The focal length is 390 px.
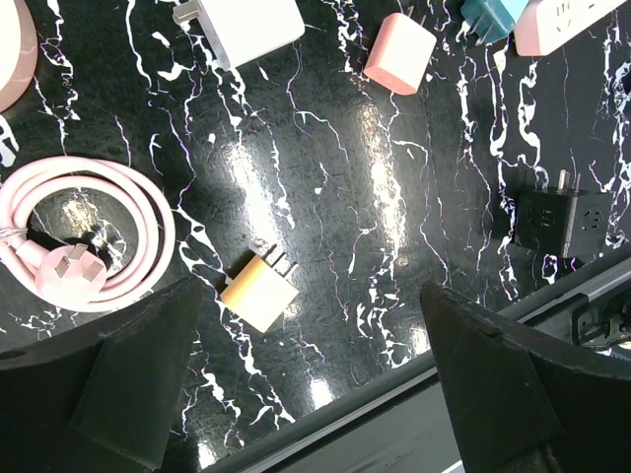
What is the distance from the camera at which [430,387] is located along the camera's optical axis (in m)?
0.405

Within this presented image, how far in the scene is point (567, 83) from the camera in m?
0.384

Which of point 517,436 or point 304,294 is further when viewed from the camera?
point 304,294

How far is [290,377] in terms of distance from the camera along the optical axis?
33.9 centimetres

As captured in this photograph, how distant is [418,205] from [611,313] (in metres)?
0.338

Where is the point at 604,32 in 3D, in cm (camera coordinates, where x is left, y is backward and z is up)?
(-29.3, -38.8, 21.2)

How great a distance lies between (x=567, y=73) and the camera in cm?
38.1

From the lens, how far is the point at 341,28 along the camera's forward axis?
0.287 meters

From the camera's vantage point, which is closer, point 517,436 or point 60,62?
point 517,436

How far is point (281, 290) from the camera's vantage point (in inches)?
11.33

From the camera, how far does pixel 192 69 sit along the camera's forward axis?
0.841 feet

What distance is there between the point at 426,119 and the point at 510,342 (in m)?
0.282

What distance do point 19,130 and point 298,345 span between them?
250 millimetres

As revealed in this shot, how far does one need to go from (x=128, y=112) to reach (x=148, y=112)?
12mm

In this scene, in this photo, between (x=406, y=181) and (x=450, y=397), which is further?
(x=406, y=181)

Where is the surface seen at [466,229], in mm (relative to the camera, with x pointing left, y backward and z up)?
(-147, -377, 11)

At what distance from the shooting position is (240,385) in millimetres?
322

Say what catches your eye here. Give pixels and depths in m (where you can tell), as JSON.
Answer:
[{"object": "pink cable", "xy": [89, 232]}, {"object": "yellow plug", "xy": [258, 293], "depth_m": 0.281}]
